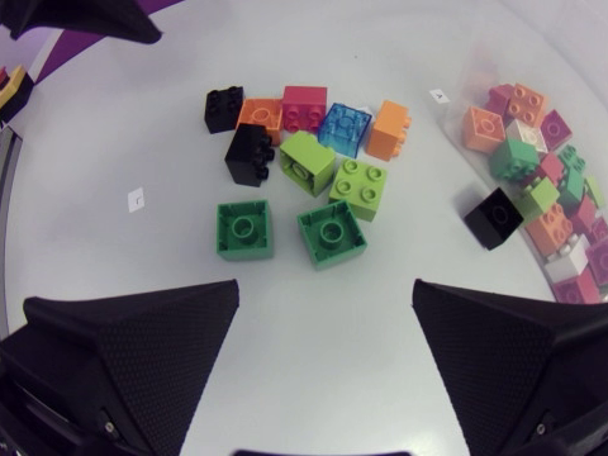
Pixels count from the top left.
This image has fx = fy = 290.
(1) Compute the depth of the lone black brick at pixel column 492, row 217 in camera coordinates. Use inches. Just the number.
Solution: 6.6
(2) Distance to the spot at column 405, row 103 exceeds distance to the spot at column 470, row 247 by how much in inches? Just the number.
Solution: 1.9
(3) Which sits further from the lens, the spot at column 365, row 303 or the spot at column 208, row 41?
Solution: spot at column 208, row 41
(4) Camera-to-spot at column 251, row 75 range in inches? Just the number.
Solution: 9.6
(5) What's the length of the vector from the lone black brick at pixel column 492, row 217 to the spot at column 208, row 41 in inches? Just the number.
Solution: 13.4
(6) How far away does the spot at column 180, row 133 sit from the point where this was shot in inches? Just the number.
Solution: 8.8
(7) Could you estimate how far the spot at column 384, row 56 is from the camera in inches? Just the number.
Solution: 9.9
